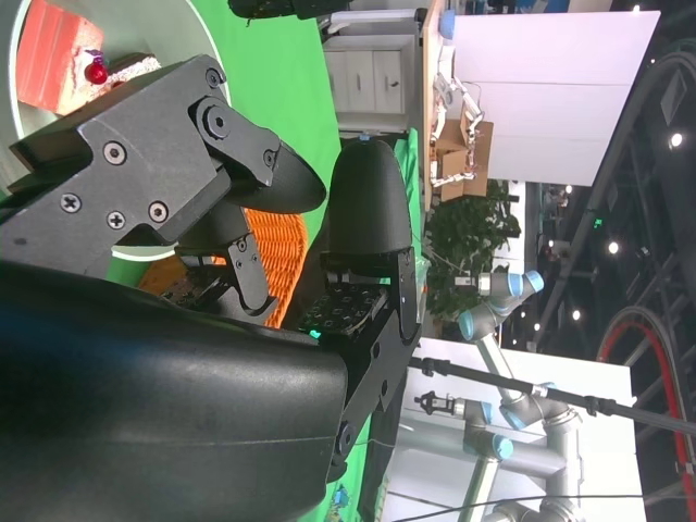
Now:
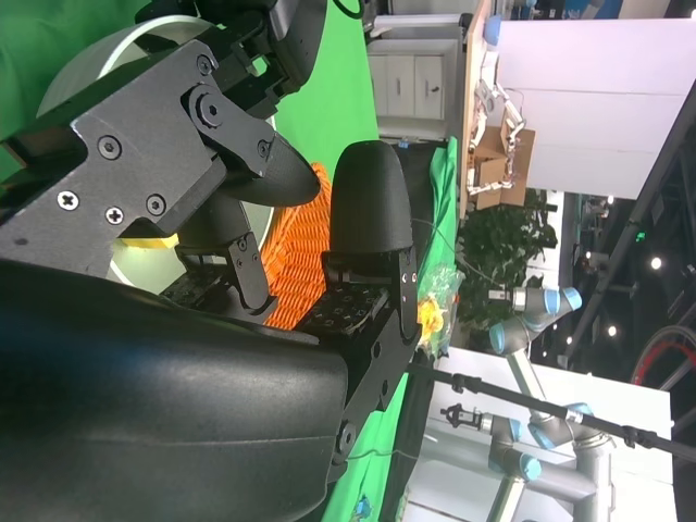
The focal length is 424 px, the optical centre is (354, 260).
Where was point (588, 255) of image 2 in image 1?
[551, 243]
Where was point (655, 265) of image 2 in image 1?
[612, 250]
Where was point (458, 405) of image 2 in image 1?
[431, 392]
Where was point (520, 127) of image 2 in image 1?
[479, 119]
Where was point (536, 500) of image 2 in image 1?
[510, 479]
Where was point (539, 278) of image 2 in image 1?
[505, 267]
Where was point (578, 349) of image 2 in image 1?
[545, 334]
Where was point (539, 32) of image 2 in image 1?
[493, 25]
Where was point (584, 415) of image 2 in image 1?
[549, 389]
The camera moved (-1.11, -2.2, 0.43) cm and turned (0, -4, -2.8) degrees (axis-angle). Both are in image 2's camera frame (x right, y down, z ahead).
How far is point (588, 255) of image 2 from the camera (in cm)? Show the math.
In image 1: (551, 243)
Lens distortion: small
Without the rotation = (551, 243) rotated by (0, 4, 2.8) degrees = (589, 253)
Disparity in y = 253 − 255 = -2 px, too small to triangulate
Depth ≈ 502.7 cm
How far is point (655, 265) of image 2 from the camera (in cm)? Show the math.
In image 1: (612, 250)
Lens distortion: small
Without the rotation = (612, 250) rotated by (0, 4, 2.8) degrees = (655, 263)
Disparity in y = 263 − 265 = -2 px, too small to triangulate
Depth ≈ 453.5 cm
